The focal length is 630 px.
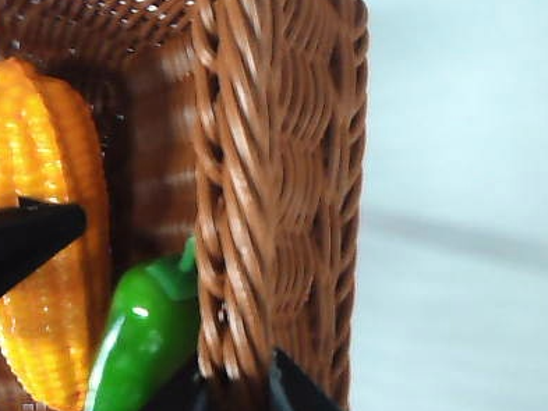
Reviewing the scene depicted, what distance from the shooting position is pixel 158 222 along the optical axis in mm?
243

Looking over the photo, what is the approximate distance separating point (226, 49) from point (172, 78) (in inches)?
5.17

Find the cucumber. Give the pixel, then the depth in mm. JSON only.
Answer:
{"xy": [135, 349], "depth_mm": 166}

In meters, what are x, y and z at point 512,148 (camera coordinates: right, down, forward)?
(0.099, -0.023, 0.270)

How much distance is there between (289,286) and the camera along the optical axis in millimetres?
138

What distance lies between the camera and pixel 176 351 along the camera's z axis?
166 mm

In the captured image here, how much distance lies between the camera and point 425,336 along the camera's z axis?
0.281 meters

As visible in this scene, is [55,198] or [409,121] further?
[409,121]

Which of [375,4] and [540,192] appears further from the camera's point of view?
[375,4]

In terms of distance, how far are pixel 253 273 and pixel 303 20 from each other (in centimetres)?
6.1

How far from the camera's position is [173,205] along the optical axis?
236 mm

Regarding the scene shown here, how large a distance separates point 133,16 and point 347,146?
0.118 meters

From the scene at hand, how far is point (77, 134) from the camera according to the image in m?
0.226

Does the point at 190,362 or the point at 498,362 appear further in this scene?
the point at 498,362

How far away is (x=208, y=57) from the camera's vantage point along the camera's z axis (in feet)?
0.384

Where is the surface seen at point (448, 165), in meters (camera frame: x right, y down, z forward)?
(0.078, -0.018, 0.290)

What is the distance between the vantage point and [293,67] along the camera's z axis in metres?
0.139

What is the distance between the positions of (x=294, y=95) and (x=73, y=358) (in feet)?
0.459
